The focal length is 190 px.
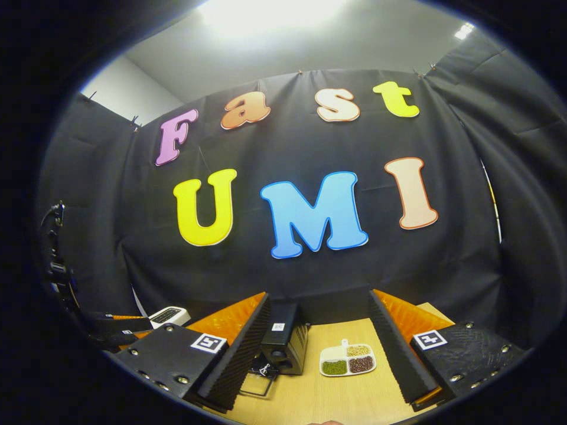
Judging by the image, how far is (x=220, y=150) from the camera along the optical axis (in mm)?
746

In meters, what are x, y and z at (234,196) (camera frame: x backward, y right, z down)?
(-0.721, -0.194, -0.071)

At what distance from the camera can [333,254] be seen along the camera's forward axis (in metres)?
0.64

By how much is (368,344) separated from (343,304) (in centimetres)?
22.0

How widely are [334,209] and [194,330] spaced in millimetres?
617

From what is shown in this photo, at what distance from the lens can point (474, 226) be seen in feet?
1.55

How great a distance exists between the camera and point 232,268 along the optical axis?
70.9cm

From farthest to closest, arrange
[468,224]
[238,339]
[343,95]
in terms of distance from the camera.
[343,95] → [468,224] → [238,339]

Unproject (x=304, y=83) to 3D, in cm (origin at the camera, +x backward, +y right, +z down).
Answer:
(-71.9, 6.7, -71.8)

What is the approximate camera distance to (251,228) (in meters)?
0.70

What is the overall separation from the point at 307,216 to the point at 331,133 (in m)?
0.39

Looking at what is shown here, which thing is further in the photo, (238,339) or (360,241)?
(360,241)

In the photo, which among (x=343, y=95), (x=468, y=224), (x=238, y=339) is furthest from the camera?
(x=343, y=95)

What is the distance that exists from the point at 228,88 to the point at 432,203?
1.18m

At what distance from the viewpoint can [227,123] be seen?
0.75m

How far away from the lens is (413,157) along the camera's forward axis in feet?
1.93

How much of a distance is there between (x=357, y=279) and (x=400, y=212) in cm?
32.6

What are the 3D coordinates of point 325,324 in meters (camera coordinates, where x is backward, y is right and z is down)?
(-0.617, 0.148, 0.510)

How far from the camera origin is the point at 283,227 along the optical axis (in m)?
0.68

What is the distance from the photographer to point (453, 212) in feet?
1.73

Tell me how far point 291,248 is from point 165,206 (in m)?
0.62

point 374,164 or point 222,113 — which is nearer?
point 374,164

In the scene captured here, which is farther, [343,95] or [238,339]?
[343,95]
